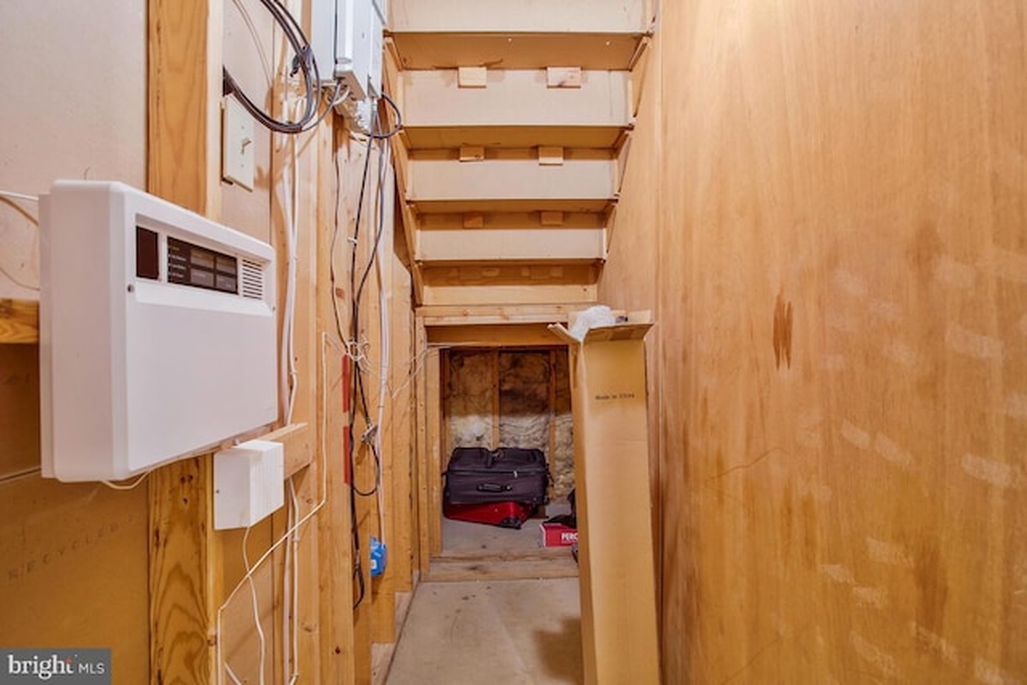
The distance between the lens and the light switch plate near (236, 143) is 64.7 centimetres.
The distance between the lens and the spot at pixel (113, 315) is 44.0 centimetres.
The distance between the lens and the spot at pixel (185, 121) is 54.2 centimetres.
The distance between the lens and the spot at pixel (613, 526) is 94.3 centimetres.
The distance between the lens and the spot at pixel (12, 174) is 45.8 centimetres.
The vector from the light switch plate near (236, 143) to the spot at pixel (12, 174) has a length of 23.4 centimetres.
